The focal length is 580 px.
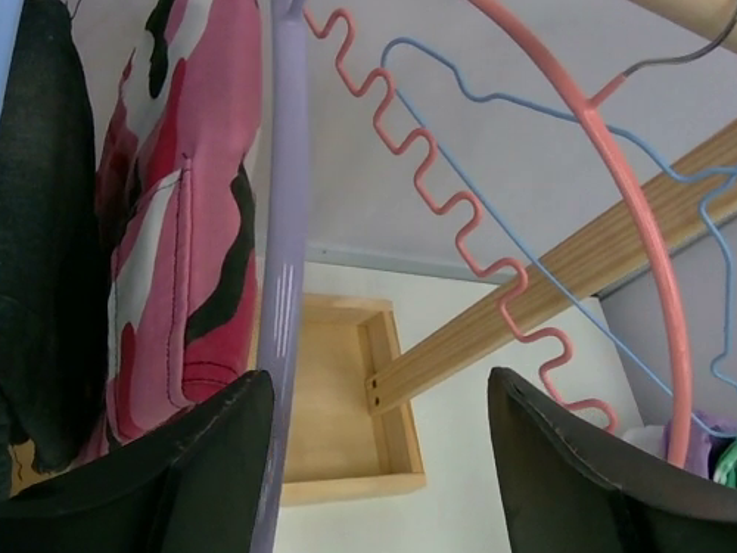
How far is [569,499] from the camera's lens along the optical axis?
0.084 metres

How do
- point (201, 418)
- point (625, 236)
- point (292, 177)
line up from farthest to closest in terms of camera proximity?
point (625, 236), point (292, 177), point (201, 418)

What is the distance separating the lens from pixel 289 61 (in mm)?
182

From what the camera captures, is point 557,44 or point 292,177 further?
point 557,44

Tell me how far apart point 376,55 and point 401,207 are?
0.256 meters

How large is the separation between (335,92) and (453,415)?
441mm

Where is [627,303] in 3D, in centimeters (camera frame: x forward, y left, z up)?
(105.8, -48.0, -5.0)

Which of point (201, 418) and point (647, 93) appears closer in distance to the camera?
point (201, 418)

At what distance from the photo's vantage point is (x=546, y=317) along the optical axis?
47.5 centimetres

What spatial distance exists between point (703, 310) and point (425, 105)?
2.064 ft

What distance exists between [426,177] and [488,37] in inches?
8.16

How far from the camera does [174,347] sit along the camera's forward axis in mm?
225

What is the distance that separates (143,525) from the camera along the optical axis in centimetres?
7.0

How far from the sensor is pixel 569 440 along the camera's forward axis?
9.6 centimetres

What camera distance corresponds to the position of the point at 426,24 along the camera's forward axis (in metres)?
0.527

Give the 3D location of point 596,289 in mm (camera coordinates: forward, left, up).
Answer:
(436, -173, -10)

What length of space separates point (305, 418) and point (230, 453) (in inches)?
22.65

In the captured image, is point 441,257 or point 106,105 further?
point 441,257

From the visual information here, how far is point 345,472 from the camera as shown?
2.142 ft

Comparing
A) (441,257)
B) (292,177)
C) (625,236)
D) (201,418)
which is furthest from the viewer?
(441,257)

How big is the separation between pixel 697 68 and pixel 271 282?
65.9cm

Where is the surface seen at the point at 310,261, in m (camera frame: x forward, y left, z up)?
(0.800, 0.080, 0.020)

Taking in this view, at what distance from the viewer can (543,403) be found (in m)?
0.118
